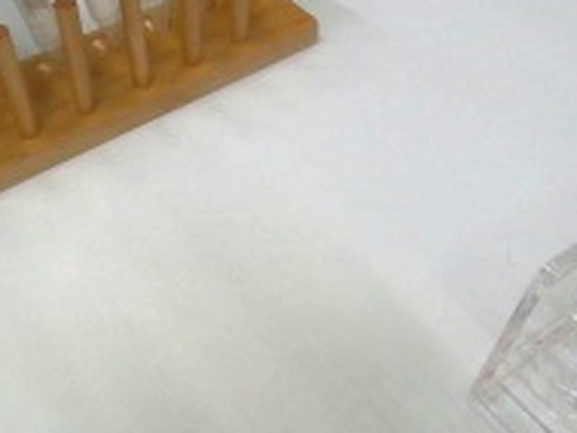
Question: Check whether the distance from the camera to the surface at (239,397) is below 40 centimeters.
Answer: Yes.

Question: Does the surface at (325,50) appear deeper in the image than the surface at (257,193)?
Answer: Yes.

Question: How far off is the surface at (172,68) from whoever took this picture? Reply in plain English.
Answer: Estimated at 32.9 centimeters.

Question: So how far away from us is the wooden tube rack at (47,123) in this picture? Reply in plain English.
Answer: Somewhere near 30.1 centimeters.

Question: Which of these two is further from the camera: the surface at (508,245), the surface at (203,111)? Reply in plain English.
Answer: The farther one is the surface at (203,111).

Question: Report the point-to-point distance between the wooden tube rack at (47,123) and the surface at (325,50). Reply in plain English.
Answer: I'd say 15.6 centimeters.

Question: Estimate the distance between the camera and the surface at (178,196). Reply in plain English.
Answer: Somewhere near 29.5 centimeters.

